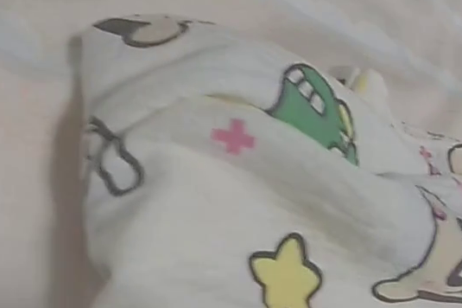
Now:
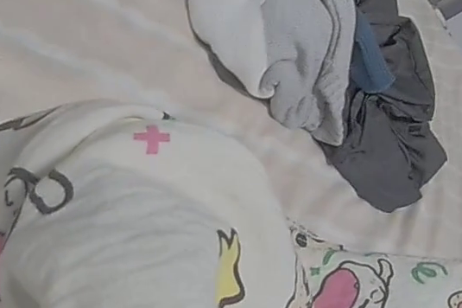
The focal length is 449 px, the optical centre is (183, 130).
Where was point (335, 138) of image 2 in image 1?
out of view
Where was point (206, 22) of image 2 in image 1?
out of view
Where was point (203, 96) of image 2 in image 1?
out of view
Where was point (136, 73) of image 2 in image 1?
out of view
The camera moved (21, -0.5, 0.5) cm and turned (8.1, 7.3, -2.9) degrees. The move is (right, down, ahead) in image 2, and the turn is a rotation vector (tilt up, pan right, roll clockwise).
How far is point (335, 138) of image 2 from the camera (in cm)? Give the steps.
Match in image 1: out of view, so can't triangulate
Depth by eye ≈ 50.2 cm
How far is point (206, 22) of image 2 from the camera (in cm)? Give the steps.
Match in image 1: out of view, so can't triangulate
Depth by eye ≈ 43.3 cm
